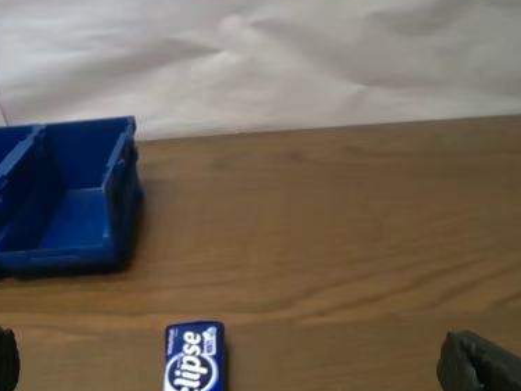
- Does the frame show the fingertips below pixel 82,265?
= yes
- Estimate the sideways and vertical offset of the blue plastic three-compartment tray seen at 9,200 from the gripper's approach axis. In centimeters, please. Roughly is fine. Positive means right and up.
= (-19, -11)
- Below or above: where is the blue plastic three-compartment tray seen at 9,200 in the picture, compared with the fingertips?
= above
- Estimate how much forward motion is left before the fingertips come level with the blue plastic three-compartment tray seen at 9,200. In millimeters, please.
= 253
